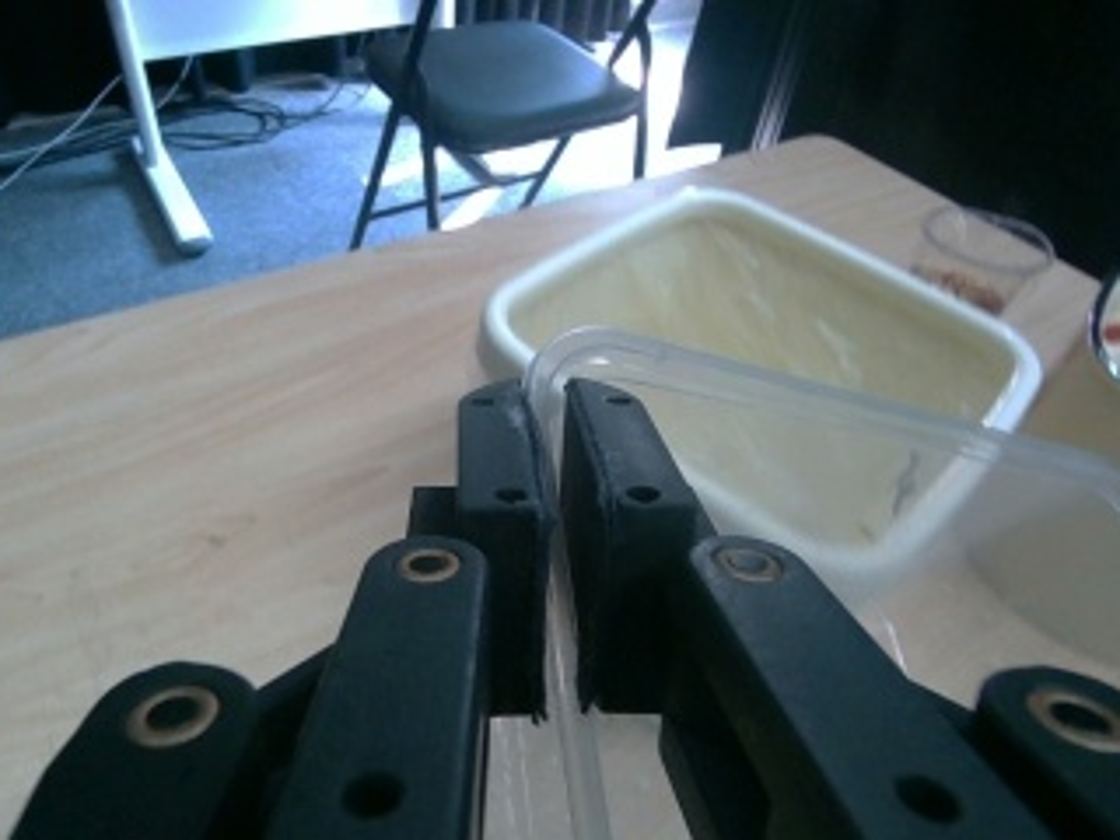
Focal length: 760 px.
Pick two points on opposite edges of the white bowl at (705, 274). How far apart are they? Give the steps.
Actual size: about 18.0 cm
Edges: (527, 273), (1007, 326)
Apparent size = sqrt((1007 - 527)^2 + (326 - 273)^2) = 483 px
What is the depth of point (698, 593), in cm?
7.0
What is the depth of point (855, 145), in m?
1.594
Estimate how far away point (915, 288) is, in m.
0.294
